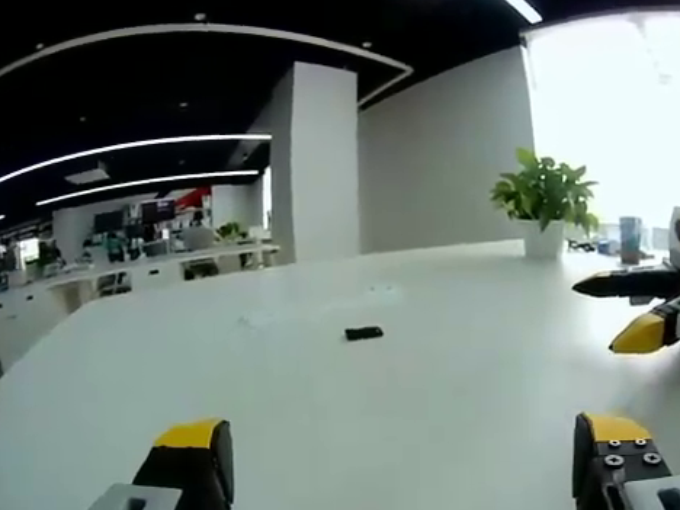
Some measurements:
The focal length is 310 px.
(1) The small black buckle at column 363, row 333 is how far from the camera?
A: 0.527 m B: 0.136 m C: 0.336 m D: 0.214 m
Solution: C
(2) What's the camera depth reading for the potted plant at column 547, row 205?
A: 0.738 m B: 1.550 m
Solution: A
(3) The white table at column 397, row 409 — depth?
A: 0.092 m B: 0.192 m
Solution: B
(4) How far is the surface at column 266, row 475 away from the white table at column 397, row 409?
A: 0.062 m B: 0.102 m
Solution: B
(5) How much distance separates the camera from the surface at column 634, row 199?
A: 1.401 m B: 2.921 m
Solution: A
